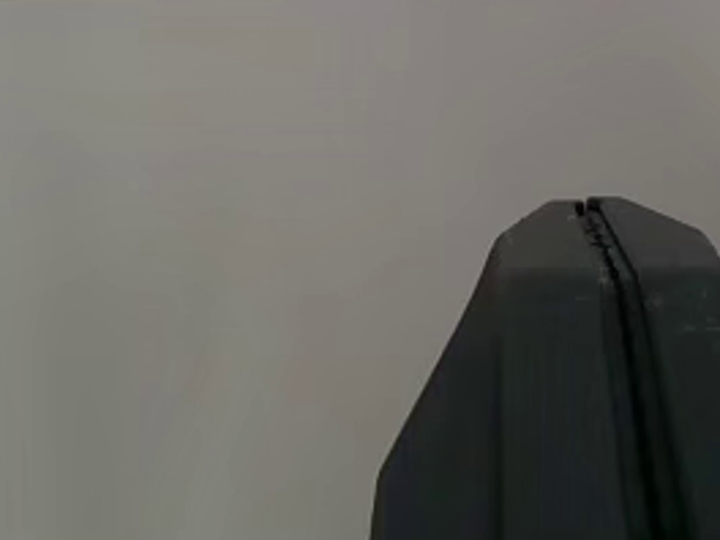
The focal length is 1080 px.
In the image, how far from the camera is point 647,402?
63 mm

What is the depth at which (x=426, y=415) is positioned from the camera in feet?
0.225

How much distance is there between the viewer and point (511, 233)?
8.4 centimetres

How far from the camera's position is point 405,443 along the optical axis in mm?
68
